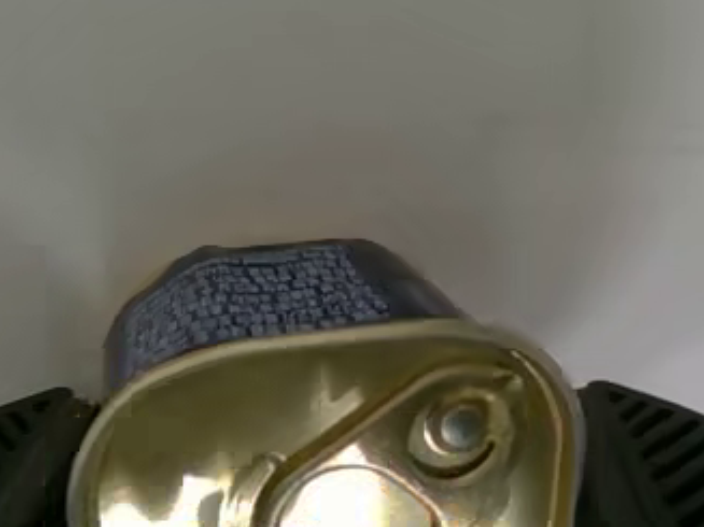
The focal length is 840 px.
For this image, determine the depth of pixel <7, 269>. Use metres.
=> 0.118 metres
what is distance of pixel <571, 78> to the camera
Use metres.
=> 0.124 metres
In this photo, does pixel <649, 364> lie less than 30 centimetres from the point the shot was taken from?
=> Yes
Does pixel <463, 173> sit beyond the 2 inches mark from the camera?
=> Yes
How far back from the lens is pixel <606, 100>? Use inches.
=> 5.0 inches
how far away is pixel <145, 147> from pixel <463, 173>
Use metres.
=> 0.045 metres
